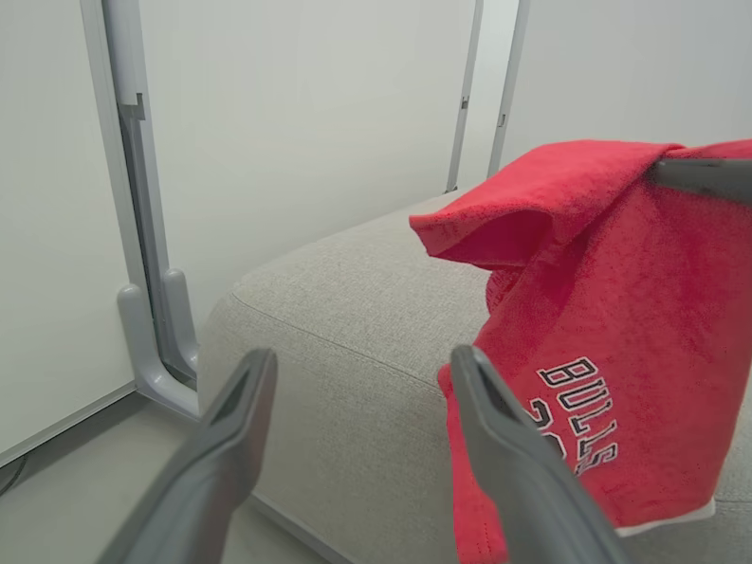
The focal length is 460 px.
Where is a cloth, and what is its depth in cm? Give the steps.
Location: (624, 259)
Edge pixels: (572, 143), (731, 436)
Span in the image = sqrt((731 - 572)^2 + (436 - 143)^2) = 333 px
Actual span: about 16.1 cm
Distance = focal length * actual span / span in the image = 460 * 16.1 / 333 = 22.2 cm
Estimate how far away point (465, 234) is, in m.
0.21
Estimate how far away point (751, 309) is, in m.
0.20
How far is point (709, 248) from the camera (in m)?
0.20
